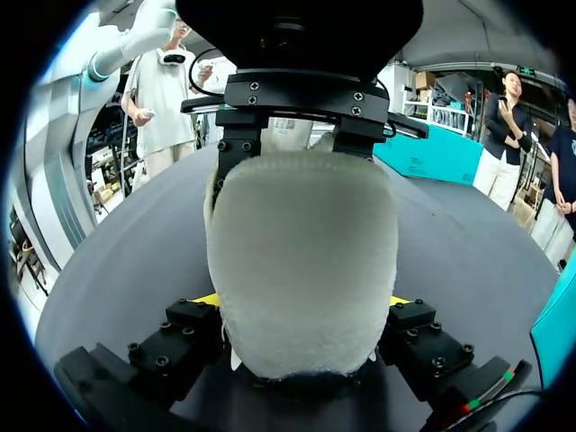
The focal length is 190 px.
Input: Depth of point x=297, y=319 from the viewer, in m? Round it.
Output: Roughly 0.05 m from the viewpoint.
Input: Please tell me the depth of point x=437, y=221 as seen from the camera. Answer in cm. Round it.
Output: About 24 cm from the camera.
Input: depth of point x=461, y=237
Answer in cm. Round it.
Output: About 21 cm.
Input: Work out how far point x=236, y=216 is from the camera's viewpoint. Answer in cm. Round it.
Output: Roughly 5 cm from the viewpoint.
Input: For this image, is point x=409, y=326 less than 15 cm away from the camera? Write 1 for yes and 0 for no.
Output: 1
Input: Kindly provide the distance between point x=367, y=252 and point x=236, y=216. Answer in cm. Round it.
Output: About 4 cm apart.
